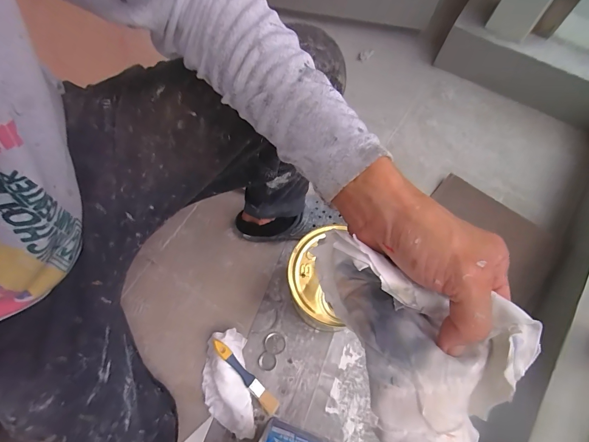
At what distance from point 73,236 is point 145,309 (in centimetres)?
36.7

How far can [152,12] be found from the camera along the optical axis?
25.0cm

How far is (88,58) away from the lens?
0.780 meters

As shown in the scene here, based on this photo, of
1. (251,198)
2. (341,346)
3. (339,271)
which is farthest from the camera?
(341,346)

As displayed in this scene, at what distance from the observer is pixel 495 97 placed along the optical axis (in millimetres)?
849

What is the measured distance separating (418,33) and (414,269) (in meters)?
0.974

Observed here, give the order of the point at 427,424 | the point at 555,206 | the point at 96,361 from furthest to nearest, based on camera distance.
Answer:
the point at 555,206 → the point at 96,361 → the point at 427,424

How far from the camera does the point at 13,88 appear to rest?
230mm

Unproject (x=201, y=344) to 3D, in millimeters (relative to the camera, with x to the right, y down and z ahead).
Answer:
(-188, 250, 660)

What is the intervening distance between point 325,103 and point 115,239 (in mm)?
336

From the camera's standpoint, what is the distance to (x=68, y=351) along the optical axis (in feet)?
1.400

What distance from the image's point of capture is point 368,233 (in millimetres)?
214

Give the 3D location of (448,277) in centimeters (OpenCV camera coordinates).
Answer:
(8.3, 3.1, 17.5)

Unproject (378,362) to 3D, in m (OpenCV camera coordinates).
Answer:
(0.051, 0.086, 0.199)

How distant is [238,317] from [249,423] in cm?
19.3

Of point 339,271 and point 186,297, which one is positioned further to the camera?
point 186,297

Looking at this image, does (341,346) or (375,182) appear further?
(341,346)

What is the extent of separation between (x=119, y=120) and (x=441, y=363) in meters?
0.395

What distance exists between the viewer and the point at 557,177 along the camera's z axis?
766mm

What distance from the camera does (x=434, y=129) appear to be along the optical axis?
84.7cm

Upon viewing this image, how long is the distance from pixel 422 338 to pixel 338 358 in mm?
500

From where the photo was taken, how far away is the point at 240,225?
72.1 cm

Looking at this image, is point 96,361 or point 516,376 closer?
point 516,376
